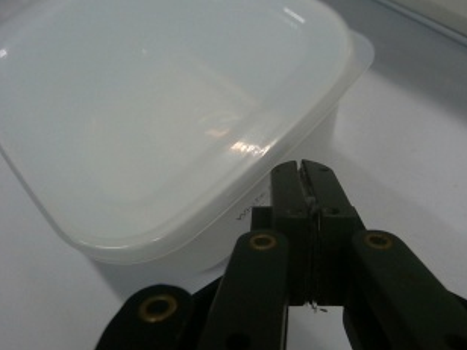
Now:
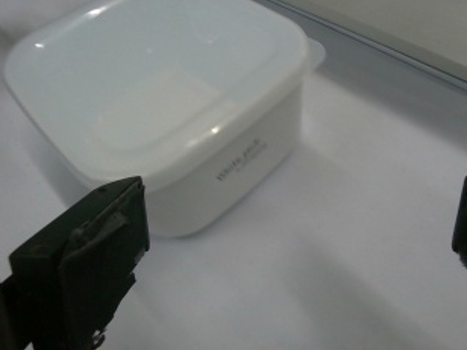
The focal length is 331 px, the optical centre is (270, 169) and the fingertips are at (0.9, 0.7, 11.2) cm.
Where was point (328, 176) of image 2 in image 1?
[364, 194]
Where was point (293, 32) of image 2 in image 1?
[333, 25]
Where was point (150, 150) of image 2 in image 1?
[160, 201]
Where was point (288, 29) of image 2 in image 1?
[327, 21]
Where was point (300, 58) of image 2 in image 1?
[345, 62]
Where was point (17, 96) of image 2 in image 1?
out of view
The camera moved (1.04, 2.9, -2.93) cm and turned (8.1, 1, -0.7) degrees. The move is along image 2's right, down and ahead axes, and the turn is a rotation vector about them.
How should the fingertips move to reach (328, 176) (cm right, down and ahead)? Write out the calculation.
In image 1: (364, 194)
Lens distortion: small
Corrected for the turn = (364, 194) rotated by (-8.1, -1, 0.7) degrees = (359, 243)
Shift in y = 243 - 176 = 67 px
Pixels from centre = 243 - 169 = 74 px
Depth = (focal length * move down - pixels from centre * move ahead) / shift = (331 * 2.9 - 74 * (-2.93)) / 67 = (959.9 - (-216.82)) / 67 = 1176.72 / 67 = 17.6 cm
Right of the camera = (x - centre x) * depth / focal length = (328 - 270) * 17.6 / 331 = 3.1 cm
Down from the camera = (y - centre y) * depth / focal length = (176 - 169) * 17.6 / 331 = 0.4 cm
From the fingertips = (right, down, depth) - fingertips = (3.1, 0.4, 17.6) - (0.9, 0.7, 11.2) = (2.2, -0.3, 6.4) cm
Between the fingers? no
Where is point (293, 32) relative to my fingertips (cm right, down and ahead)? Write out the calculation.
In image 1: (333, 25)
Lens distortion: small
Corrected for the turn = (333, 25) rotated by (-8.1, -1, 0.7) degrees = (326, 79)
Shift in y = 79 - 32 = 47 px
Pixels from centre = 79 - 169 = -90 px
Depth = (focal length * move down - pixels from centre * move ahead) / shift = (331 * 2.9 - (-90) * (-2.93)) / 47 = (959.9 - 263.7) / 47 = 696.2 / 47 = 14.8 cm
Right of the camera = (x - centre x) * depth / focal length = (293 - 270) * 14.8 / 331 = 1.0 cm
Down from the camera = (y - centre y) * depth / focal length = (32 - 169) * 14.8 / 331 = -6.1 cm
From the fingertips = (right, down, depth) - fingertips = (1.0, -6.1, 14.8) - (0.9, 0.7, 11.2) = (0.1, -6.8, 3.6) cm
Between the fingers? no
